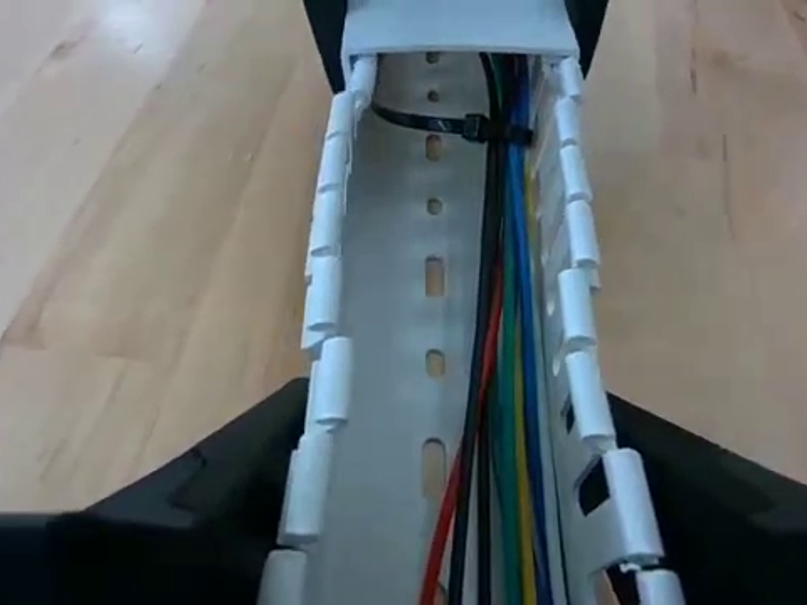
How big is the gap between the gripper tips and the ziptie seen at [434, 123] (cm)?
8.1 cm
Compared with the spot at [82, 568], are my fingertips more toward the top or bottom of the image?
top
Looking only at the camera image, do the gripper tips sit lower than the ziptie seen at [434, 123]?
yes
